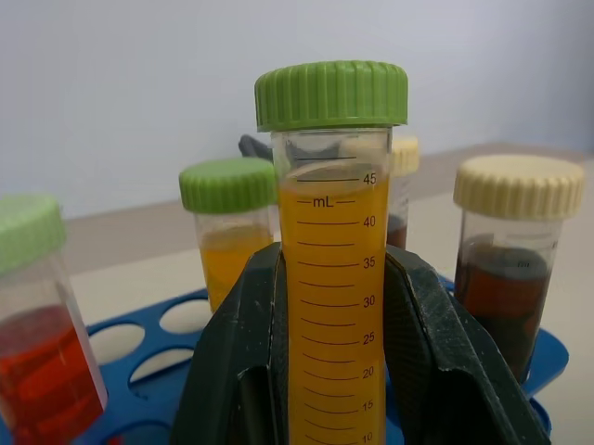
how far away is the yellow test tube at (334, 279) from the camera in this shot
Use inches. The depth is 3.2 inches.
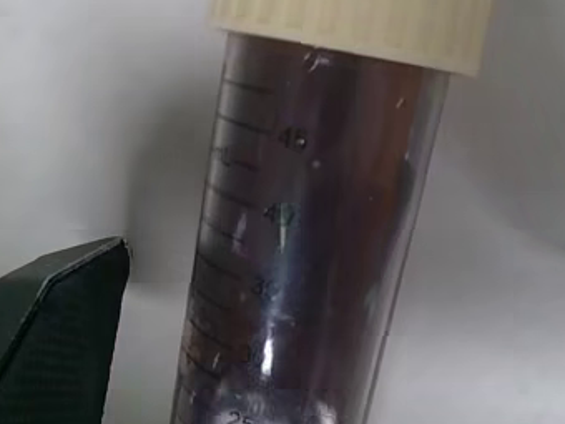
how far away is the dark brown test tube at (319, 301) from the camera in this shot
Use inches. The depth is 3.0 inches.
